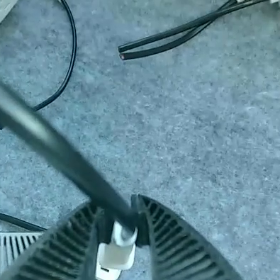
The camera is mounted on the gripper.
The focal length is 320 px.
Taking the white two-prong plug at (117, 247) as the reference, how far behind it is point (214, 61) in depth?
143 millimeters
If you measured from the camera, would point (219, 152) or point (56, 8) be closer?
point (219, 152)
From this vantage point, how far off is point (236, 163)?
247 millimeters
